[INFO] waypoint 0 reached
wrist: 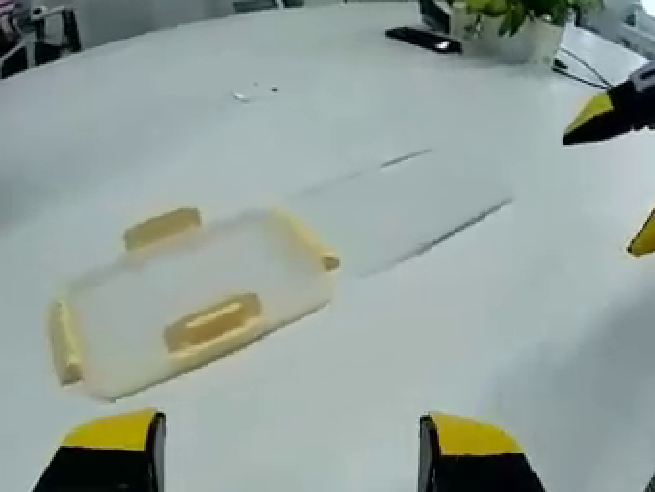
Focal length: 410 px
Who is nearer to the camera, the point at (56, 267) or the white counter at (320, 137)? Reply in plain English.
Measured from the camera, the closer of the point at (56, 267) and the white counter at (320, 137) is the point at (56, 267).
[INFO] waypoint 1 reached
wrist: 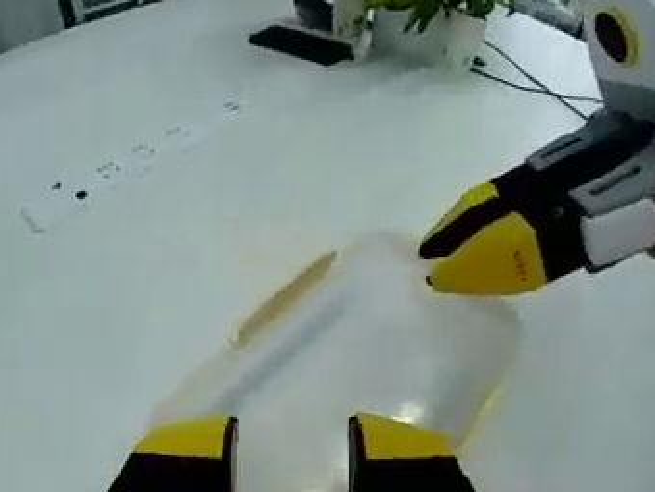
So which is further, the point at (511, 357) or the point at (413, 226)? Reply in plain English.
For the point at (511, 357) versus the point at (413, 226), the deeper object is the point at (413, 226).
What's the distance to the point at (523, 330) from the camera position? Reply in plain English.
The z-distance from the camera to the point at (523, 330) is 0.282 m.
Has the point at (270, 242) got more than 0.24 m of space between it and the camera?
Yes.
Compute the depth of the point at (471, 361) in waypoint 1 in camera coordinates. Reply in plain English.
The depth of the point at (471, 361) in waypoint 1 is 0.258 m.
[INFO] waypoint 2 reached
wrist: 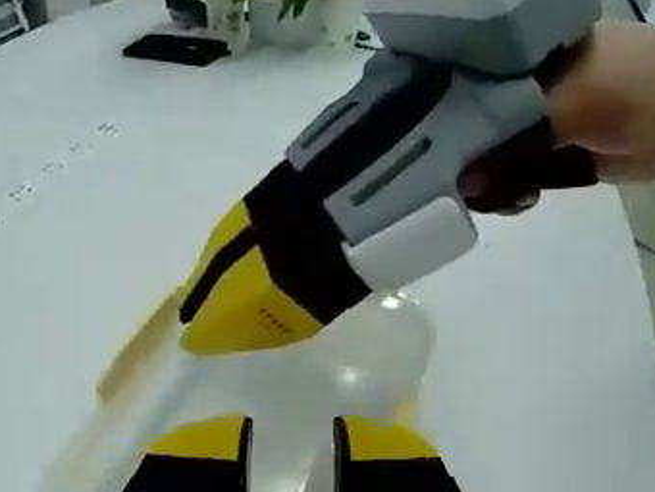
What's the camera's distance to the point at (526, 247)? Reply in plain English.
From the lens, the point at (526, 247) is about 0.343 m away.
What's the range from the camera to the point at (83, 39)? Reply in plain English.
The point at (83, 39) is at a depth of 0.608 m.
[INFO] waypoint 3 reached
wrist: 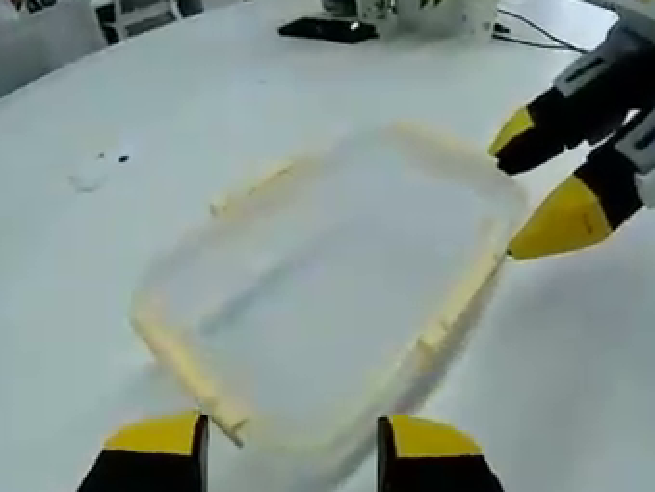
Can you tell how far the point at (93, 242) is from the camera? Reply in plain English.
From where the picture was taken, the point at (93, 242) is about 0.276 m away.
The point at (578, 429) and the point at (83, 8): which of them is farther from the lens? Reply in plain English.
Between the point at (578, 429) and the point at (83, 8), the one lying at greater depth is the point at (83, 8).
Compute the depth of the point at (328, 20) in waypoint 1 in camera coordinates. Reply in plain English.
The depth at the point at (328, 20) in waypoint 1 is 0.683 m.
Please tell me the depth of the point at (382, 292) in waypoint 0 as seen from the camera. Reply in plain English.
Along the camera's viewing axis, the point at (382, 292) in waypoint 0 is 0.278 m out.
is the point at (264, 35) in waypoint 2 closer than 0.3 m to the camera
No.
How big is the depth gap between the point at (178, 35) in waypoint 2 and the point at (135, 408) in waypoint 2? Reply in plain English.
Measured from the camera, the point at (178, 35) in waypoint 2 sits behind the point at (135, 408) in waypoint 2 by 0.386 m.
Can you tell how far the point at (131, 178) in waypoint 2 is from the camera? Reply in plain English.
From the look of it, the point at (131, 178) in waypoint 2 is 0.333 m from the camera.
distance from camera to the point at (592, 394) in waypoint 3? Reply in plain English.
Seen from the camera, the point at (592, 394) in waypoint 3 lies at a depth of 0.175 m.
